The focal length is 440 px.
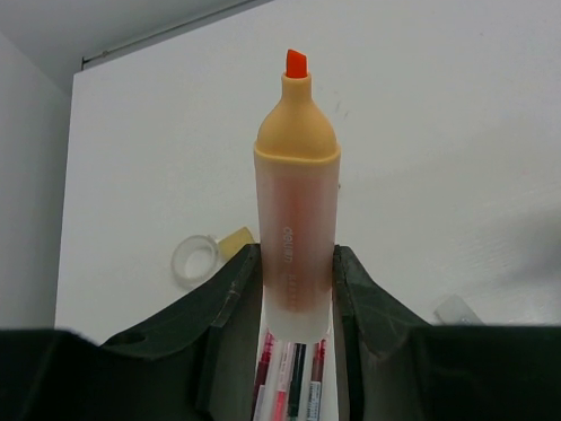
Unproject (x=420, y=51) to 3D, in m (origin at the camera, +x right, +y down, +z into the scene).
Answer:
(0.156, -0.177, 0.478)

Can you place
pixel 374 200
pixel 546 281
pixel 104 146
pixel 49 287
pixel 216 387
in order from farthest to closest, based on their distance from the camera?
1. pixel 49 287
2. pixel 104 146
3. pixel 374 200
4. pixel 546 281
5. pixel 216 387

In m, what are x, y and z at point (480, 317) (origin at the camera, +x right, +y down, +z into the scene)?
(0.161, 0.087, 0.344)

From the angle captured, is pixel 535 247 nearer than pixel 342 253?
No

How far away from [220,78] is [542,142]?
372 millimetres

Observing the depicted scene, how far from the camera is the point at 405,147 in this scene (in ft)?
1.42

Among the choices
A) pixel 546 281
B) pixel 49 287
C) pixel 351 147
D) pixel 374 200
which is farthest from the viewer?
pixel 49 287

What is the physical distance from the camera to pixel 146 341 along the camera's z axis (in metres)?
0.07

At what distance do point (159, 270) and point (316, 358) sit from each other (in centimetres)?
18.8

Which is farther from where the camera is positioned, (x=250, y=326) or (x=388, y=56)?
(x=388, y=56)

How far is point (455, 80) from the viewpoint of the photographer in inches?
17.62

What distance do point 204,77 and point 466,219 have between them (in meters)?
0.36

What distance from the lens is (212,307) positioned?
0.09m

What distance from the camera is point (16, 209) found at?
1.958ft

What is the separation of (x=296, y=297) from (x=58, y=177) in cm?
65.4

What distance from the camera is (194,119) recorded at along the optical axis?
0.54 m

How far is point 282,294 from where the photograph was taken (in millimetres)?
142

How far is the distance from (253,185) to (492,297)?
0.25 meters

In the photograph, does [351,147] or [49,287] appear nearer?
[351,147]

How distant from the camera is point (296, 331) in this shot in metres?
0.15

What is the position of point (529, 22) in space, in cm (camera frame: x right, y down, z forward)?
(26.9, -20.3, 45.0)

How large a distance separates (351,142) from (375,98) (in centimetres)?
6.0

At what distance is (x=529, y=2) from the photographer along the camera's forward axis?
46.1cm
